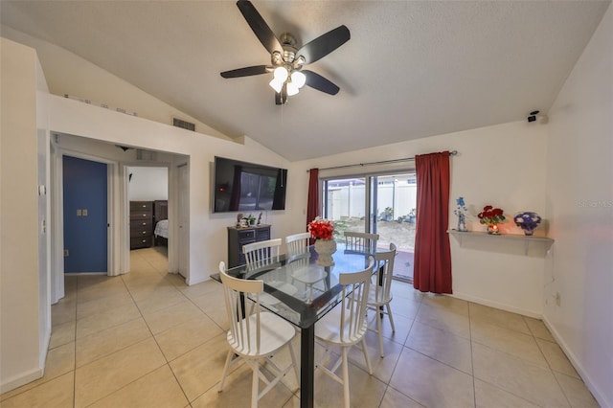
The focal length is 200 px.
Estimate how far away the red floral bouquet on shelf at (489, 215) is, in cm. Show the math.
Edge pixels: (477, 216), (505, 216)
Actual size ≈ 33.5 cm
Apparent size = 505 - 477 = 28 px
Depth = focal length × actual size / apparent size = 200 × 33.5 / 28 = 239.3 cm
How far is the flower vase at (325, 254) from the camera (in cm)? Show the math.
Edge pixels: (324, 239), (324, 266)
Actual size ≈ 28.1 cm
Apparent size = 266 - 239 = 27 px
Depth = focal length × actual size / apparent size = 200 × 28.1 / 27 = 208.1 cm
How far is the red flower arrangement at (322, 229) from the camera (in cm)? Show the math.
Edge pixels: (307, 228), (334, 228)
Actual size ≈ 27.2 cm
Apparent size = 334 - 307 = 27 px
Depth = focal length × actual size / apparent size = 200 × 27.2 / 27 = 201.5 cm
